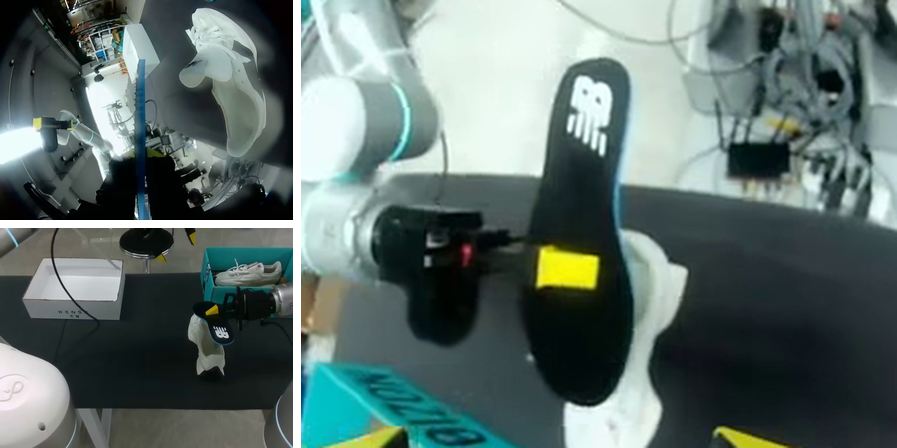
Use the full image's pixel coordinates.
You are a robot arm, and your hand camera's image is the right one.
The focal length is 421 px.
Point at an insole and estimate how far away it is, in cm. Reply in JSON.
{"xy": [582, 237], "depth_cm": 29.3}
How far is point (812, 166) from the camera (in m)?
1.020
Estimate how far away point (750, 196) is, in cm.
114.1
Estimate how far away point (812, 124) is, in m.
1.031
